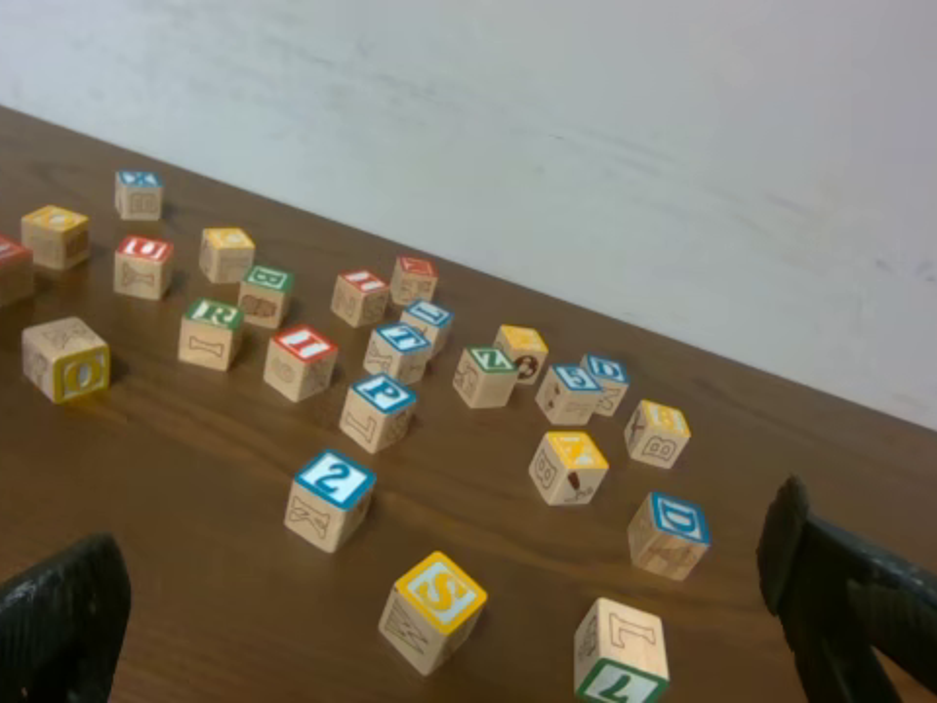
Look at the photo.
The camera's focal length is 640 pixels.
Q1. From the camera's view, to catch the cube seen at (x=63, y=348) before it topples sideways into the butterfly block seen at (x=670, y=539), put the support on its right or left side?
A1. right

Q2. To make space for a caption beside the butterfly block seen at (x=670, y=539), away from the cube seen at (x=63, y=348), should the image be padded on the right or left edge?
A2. right

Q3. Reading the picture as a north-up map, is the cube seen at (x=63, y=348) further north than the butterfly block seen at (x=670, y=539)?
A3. yes

